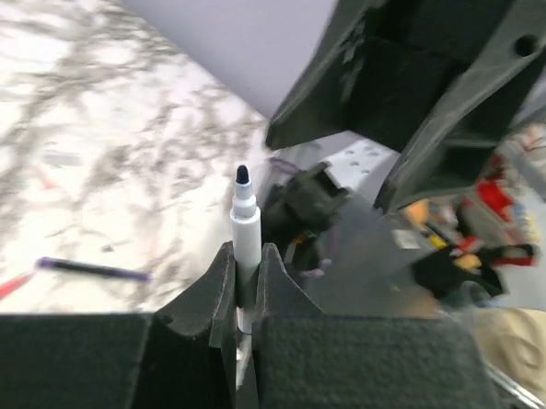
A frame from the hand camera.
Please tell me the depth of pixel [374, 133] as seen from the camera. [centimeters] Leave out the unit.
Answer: 20
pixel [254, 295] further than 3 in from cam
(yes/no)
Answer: yes
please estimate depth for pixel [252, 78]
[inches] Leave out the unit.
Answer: 30
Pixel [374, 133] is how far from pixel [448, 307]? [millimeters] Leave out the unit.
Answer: 707
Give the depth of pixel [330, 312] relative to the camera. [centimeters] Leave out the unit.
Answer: 58
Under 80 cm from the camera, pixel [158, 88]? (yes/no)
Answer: yes
